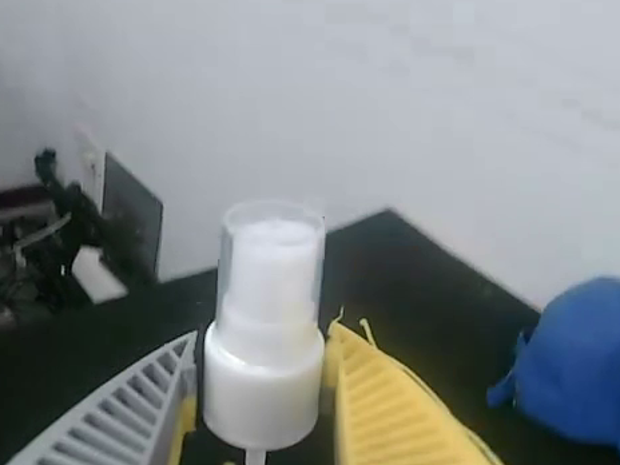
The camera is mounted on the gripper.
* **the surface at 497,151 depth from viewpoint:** 686 mm
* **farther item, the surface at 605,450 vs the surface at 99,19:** the surface at 99,19
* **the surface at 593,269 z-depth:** 637 mm
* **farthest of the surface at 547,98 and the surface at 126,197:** the surface at 126,197
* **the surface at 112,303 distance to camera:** 587 mm
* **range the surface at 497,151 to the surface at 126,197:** 1032 mm
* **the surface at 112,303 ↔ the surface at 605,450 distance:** 468 mm
